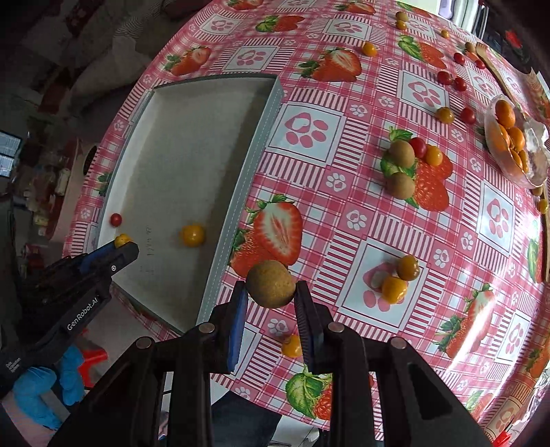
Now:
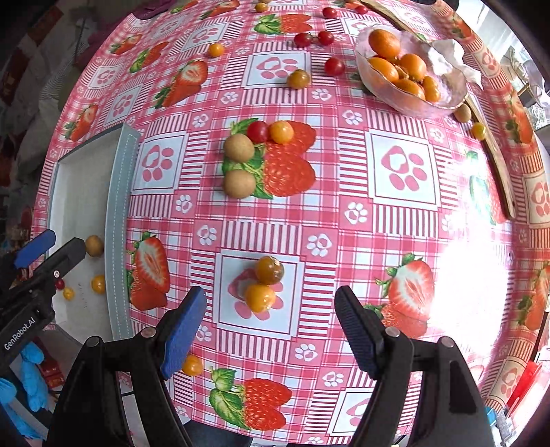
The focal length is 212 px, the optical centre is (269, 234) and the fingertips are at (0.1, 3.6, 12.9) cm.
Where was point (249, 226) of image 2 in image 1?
[397, 225]
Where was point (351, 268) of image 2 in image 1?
[454, 283]
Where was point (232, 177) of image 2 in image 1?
[403, 179]
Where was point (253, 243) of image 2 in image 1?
[397, 241]
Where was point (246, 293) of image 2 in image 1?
[387, 283]
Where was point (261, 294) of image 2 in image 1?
[401, 286]
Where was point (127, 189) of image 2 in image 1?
[264, 143]
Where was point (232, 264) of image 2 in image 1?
[374, 254]
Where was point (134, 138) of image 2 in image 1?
[280, 95]
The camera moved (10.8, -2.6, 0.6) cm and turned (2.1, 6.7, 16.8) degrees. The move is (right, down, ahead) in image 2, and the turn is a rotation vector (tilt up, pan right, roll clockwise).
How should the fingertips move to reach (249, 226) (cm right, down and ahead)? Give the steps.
Match in image 1: (397, 225)
Lens distortion: too large to triangulate
Depth ≈ 17.9 cm
Right of the camera = (x − centre x) × depth ÷ focal length = (249 − 269) × 17.9 ÷ 212 = -1.7 cm
Down from the camera = (y − centre y) × depth ÷ focal length = (226 − 234) × 17.9 ÷ 212 = -0.7 cm
From the fingertips = (right, down, depth) − fingertips = (-1.7, -0.7, 17.9) − (0.1, 3.6, 12.9) = (-1.8, -4.3, 5.0) cm
Between the fingers? no
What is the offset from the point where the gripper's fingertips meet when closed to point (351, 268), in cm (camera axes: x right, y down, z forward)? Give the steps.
Match in image 1: (454, 283)
Lens distortion: too large to triangulate
Depth ≈ 16.2 cm
Right of the camera ≈ 6.6 cm
Down from the camera ≈ 2.7 cm
From the fingertips = (right, down, depth) − fingertips = (6.6, 2.7, 16.2) − (0.1, 3.6, 12.9) = (6.5, -0.9, 3.3) cm
Between the fingers? no
